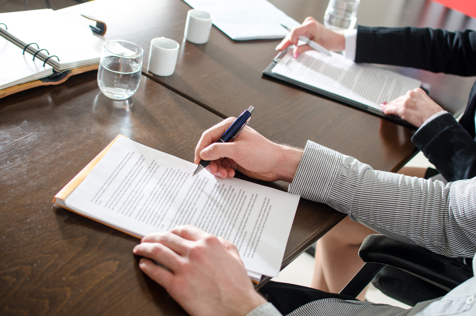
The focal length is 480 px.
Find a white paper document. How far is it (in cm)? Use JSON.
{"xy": [186, 200], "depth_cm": 60.8}
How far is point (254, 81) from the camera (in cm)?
87.1
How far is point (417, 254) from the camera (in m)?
0.672
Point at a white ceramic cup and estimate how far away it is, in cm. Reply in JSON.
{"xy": [163, 56], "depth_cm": 79.5}
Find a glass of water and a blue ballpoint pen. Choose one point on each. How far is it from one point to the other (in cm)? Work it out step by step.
Glass of water: at (120, 68), depth ≈ 72.4 cm
Blue ballpoint pen: at (229, 134), depth ≈ 65.1 cm
Difference across the image ≈ 19.6 cm
Depth difference = 72.4 - 65.1 = 7.3 cm
Total distance = sqrt(difference across the image^2 + depth difference^2) = sqrt(19.6^2 + 7.3^2) = 20.9 cm
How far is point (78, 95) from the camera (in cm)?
73.0
